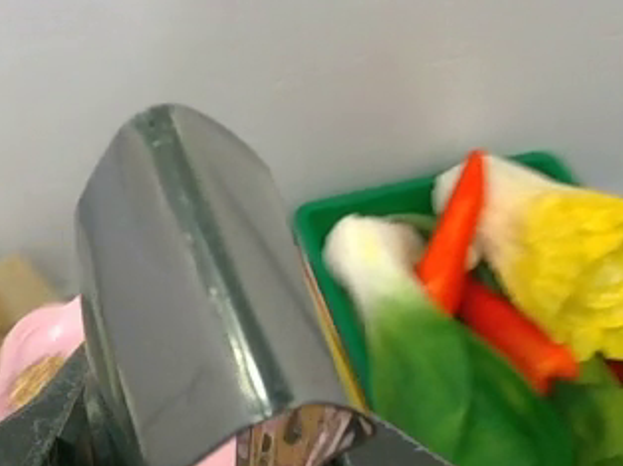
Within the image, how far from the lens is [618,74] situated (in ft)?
2.261

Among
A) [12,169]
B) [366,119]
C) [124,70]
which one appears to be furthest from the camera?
[366,119]

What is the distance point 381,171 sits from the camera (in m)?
0.712

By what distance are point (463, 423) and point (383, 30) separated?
0.304 m

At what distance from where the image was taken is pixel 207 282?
0.089m

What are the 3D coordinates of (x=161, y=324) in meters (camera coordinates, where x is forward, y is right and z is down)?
(0.089, -0.018, 0.011)

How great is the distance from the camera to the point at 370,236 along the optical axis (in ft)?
1.944

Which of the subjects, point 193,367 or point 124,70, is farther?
point 124,70

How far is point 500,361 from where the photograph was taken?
1.597 feet

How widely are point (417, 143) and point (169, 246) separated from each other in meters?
0.619

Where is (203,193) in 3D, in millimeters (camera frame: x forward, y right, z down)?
(98, -14, -5)

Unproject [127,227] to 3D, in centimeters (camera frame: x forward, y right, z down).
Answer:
(9.9, -2.4, -0.1)

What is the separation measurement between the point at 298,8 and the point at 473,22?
0.139 m

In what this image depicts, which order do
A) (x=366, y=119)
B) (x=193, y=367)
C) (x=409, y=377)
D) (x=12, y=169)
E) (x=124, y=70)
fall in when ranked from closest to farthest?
1. (x=193, y=367)
2. (x=409, y=377)
3. (x=124, y=70)
4. (x=12, y=169)
5. (x=366, y=119)

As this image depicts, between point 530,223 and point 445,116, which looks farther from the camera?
point 445,116

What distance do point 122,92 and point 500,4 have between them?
0.960 ft

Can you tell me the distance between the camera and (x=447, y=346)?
0.490m

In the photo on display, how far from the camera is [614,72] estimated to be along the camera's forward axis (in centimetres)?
68.6

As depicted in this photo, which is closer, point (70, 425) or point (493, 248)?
point (70, 425)

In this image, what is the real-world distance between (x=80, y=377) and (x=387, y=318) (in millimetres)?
427

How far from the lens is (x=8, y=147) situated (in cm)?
60.0

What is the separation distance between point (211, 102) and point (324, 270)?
0.533 ft

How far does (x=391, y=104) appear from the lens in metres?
0.659
